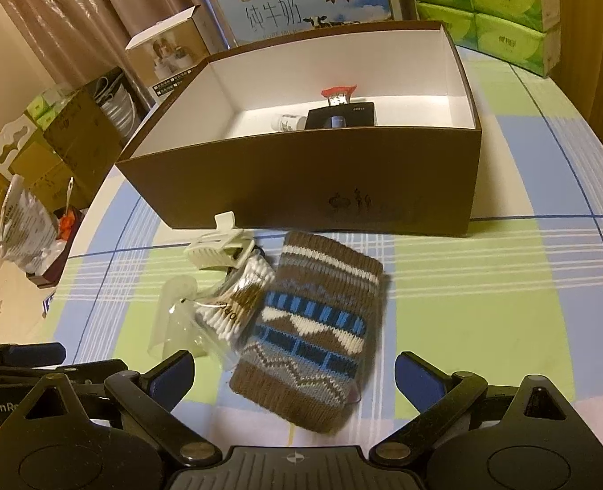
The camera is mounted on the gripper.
Compute the depth of point <86, 247> in camera coordinates. [millimeters] Leave out the unit.
446
Which object has the greater depth, point <337, 365> or point <386, 266>?
point <386, 266>
Identify the one closer to the camera: point <137, 229> or point <337, 350>.
point <337, 350>
From where this photo was taken, how far away is point <241, 302> (millimeters)? Leave out the unit.
273
Let me know the depth of point <178, 242>. [millimeters] Leave out the unit.
381
Estimate how far point <337, 365> lies from point <241, 302> in the physical scene. [millimeters] Leave out the unit.
103
